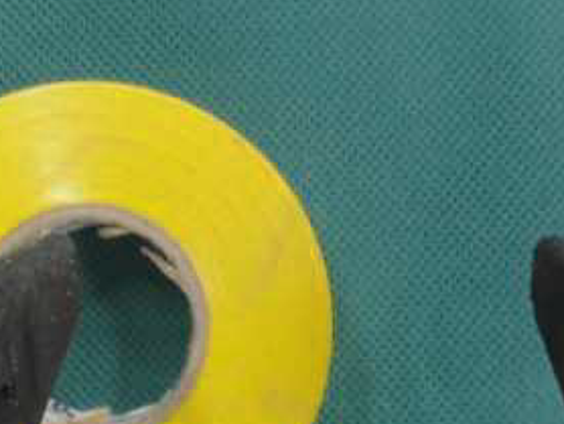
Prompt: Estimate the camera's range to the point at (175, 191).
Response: 19.4 cm, roughly.

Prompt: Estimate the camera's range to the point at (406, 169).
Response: 21.5 cm, roughly.

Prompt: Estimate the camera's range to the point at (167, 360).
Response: 21.5 cm, roughly.

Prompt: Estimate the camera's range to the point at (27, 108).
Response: 19.5 cm, roughly.

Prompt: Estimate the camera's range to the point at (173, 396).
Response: 19.2 cm, roughly.

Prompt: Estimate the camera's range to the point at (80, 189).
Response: 19.4 cm, roughly.

